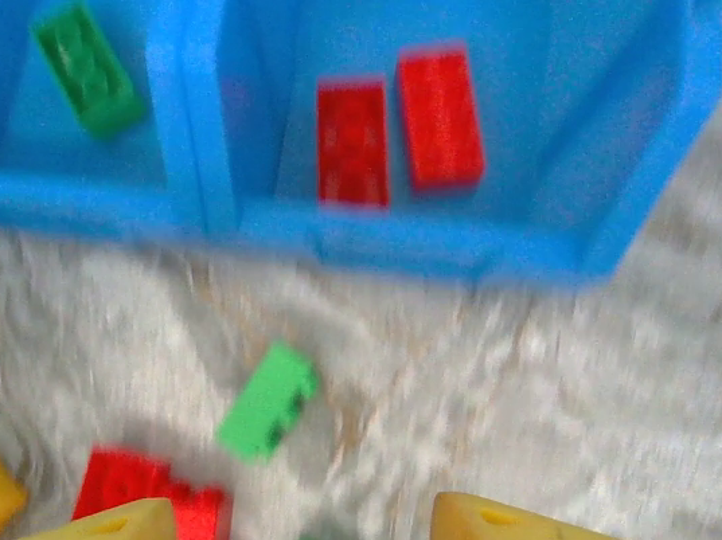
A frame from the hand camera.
1. To set a sponge in the opposite half of the image from the green brick at (106,106), should the robot put it in the right or left half?
right
2. To make space for a caption beside the smooth red block at (436,87), away from the green brick at (106,106), should the image be padded on the left or right edge?
right
